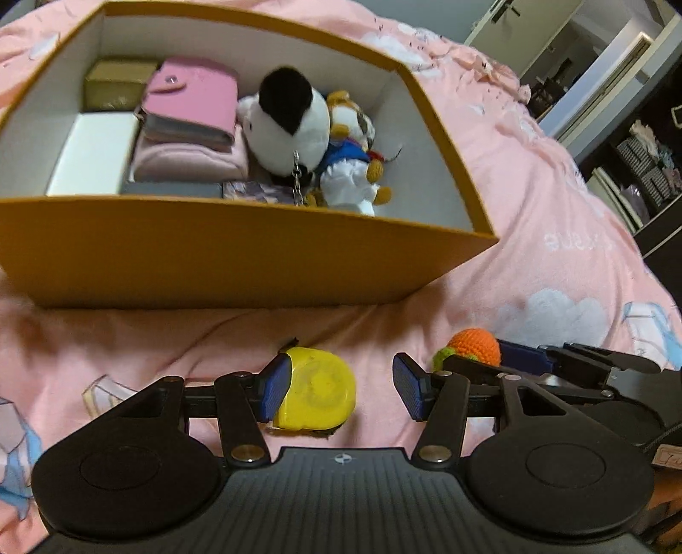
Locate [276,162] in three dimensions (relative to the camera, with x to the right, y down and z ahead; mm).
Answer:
(-49, -92, 221)

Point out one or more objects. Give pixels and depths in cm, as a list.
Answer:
- olive box [115,83]: 16.2 cm
- yellow tape measure [318,394]: 18.4 cm
- white box [96,151]: 16.4 cm
- pink snap wallet [192,107]: 18.1 cm

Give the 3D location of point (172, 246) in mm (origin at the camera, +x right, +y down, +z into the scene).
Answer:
(-71, -17, 119)

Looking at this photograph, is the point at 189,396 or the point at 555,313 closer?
the point at 189,396

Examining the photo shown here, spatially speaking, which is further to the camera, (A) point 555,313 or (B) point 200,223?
(A) point 555,313

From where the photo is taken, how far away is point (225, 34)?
19.3 cm

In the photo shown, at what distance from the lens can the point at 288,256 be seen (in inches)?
5.97

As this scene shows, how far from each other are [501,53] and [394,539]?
7.895 ft

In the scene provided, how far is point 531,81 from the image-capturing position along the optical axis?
3.150m

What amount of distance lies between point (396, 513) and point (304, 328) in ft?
0.589

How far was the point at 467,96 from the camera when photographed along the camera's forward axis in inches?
25.95

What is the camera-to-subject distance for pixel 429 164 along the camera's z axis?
24.3 centimetres

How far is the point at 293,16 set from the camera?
1.278ft

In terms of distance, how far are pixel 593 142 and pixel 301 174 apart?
2222mm

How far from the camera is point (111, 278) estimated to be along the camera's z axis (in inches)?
5.02

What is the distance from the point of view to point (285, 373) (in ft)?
0.437

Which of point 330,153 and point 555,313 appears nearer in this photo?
point 555,313

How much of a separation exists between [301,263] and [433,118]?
0.178m
